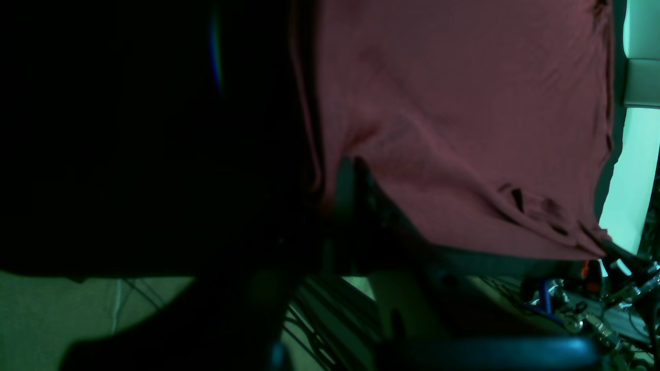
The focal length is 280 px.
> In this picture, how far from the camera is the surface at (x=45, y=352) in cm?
67.5 cm
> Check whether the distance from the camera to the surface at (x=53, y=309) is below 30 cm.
no
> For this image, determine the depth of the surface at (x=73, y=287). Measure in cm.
68.7 cm
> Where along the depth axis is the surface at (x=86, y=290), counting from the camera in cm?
70.2 cm
